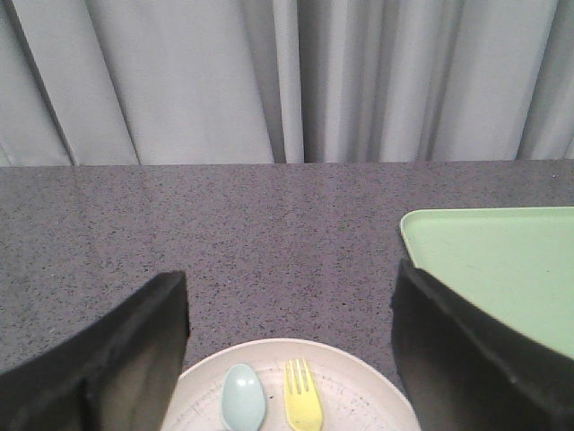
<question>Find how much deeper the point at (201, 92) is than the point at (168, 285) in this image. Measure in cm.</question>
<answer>approx. 48.2 cm</answer>
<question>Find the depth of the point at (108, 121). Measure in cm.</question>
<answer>approx. 59.6 cm</answer>
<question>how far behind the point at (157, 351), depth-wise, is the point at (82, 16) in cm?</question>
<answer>approx. 43.1 cm</answer>
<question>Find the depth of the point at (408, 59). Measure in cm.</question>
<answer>approx. 56.5 cm</answer>
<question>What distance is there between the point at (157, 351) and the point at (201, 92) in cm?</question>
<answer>approx. 52.7 cm</answer>
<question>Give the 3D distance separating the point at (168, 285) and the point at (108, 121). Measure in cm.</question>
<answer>approx. 55.3 cm</answer>
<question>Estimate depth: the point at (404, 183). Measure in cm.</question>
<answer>approx. 58.8 cm</answer>
